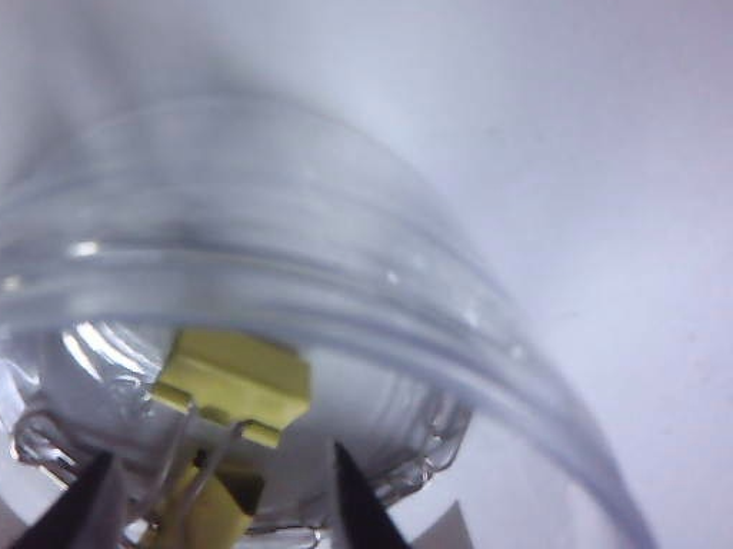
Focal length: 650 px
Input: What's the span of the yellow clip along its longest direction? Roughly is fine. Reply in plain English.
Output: Maybe 26 millimeters.
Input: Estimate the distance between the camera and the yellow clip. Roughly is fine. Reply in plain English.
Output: It's 112 millimeters away.
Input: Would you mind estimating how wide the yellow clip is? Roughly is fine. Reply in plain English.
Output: 17 millimeters or so.
